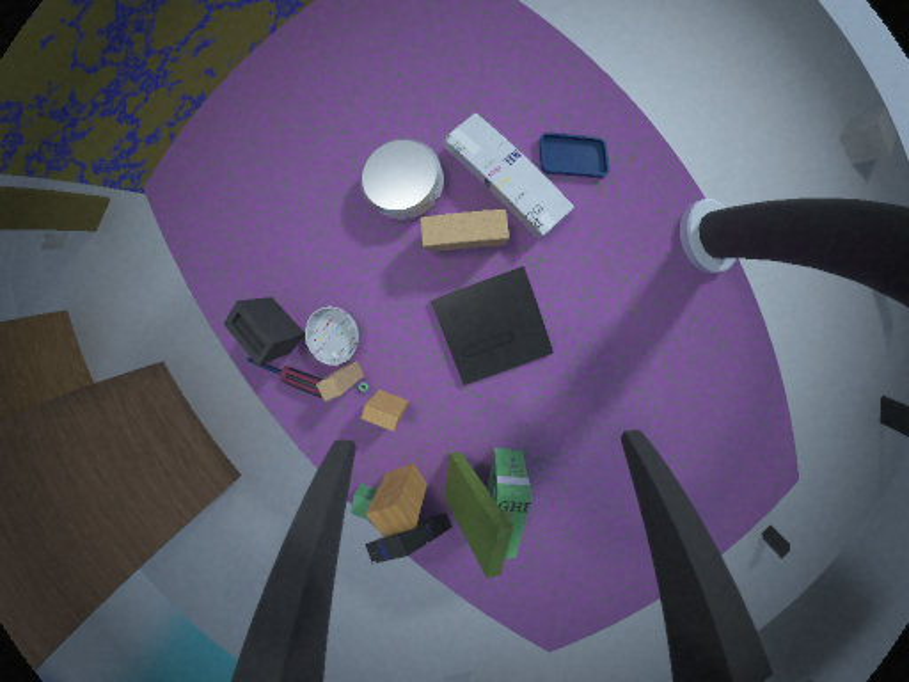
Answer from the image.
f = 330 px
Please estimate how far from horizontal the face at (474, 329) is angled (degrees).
1°
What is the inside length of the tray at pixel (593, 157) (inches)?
2.8 inches
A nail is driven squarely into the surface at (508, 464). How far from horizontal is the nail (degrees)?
0°
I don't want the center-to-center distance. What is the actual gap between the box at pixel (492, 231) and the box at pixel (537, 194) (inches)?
0.5 inches
